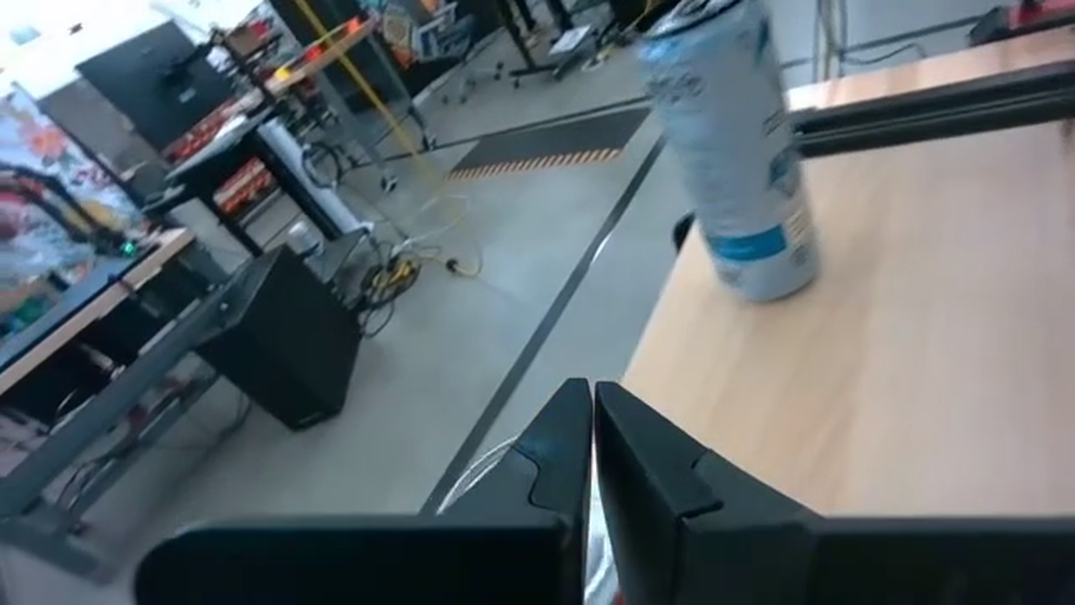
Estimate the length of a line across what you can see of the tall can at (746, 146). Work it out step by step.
Physical size ≈ 5.3 cm
Edge pixels: (679, 161), (794, 136)
Size in the image = √((794 - 679)² + (161 - 136)²) = 118 px
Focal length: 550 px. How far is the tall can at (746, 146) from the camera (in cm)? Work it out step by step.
Distance from the camera = focal length × physical size / size in the image = 550 × 5.3 / 118 = 24.7 cm
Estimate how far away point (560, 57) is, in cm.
404.7
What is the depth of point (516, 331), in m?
2.10
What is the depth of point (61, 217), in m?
2.50
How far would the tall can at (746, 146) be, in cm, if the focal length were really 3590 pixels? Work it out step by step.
Distance from the camera = focal length × physical size / size in the image = 3590 × 5.3 / 118 = 161.2 cm
